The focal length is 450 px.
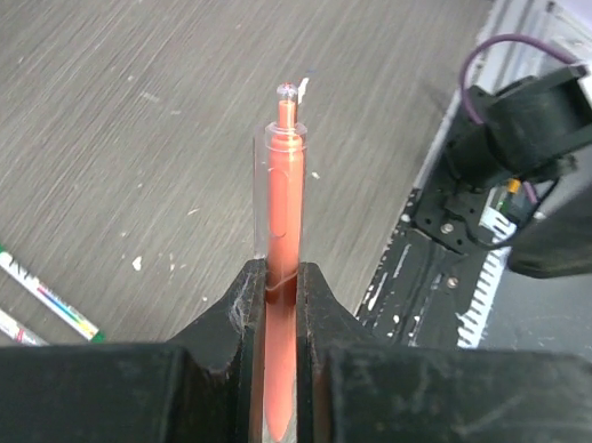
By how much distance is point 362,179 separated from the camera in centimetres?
45.4

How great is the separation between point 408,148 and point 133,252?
0.979ft

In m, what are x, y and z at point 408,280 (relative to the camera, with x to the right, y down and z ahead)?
(0.109, 0.057, 0.442)

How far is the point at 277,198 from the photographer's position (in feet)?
0.417

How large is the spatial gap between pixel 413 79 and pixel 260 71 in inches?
7.07

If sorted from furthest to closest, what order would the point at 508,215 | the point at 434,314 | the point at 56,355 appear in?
the point at 508,215
the point at 434,314
the point at 56,355

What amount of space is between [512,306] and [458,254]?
0.081m

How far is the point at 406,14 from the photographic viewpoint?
529mm

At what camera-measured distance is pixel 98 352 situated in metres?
0.035

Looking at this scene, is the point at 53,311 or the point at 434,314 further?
the point at 434,314

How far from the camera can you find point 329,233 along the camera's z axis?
1.405 ft

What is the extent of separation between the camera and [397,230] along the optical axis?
0.452 m

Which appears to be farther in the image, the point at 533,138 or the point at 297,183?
the point at 533,138

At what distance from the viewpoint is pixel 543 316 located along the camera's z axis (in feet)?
1.580

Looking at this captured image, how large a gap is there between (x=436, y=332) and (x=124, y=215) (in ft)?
1.008

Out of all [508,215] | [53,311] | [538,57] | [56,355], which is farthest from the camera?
[538,57]

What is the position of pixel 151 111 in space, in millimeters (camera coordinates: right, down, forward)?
(-131, -100, 400)

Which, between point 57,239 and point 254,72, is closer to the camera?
point 57,239

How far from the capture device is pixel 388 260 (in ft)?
1.444

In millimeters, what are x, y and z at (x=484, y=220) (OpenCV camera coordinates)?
(203, -1, 490)

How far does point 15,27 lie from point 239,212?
0.254m

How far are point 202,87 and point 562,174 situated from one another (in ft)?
1.063

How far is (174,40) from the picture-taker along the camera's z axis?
42.4cm
